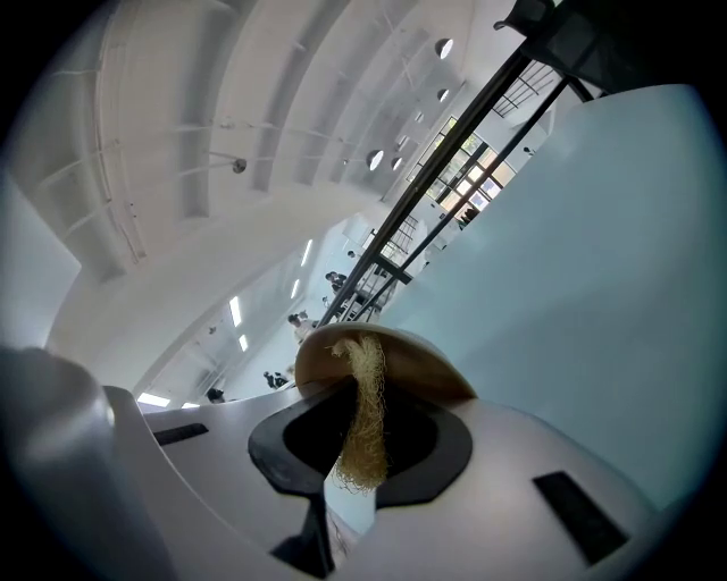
How far away does the point at [415, 283] sit from the point where this was shot, in m? Leave out the unit. Answer: 0.72
Which is farther from the spot the photo was taken from, the point at [362, 262] or the point at [475, 251]? Answer: point at [362, 262]
What's the distance from my viewpoint to the point at [315, 288], in m? Leave out the unit. Answer: 6.58
Say which is more distant from the camera: the point at [282, 211] or the point at [403, 176]. Answer: point at [403, 176]
Tell me how far into the scene the point at [440, 186] sits, measured from the camera. Use m. Leave out the unit. Answer: 5.65
Give an estimate of the distance between the point at [415, 283] and the point at [403, 176]. Use m. Leave out the unit. Answer: 7.08
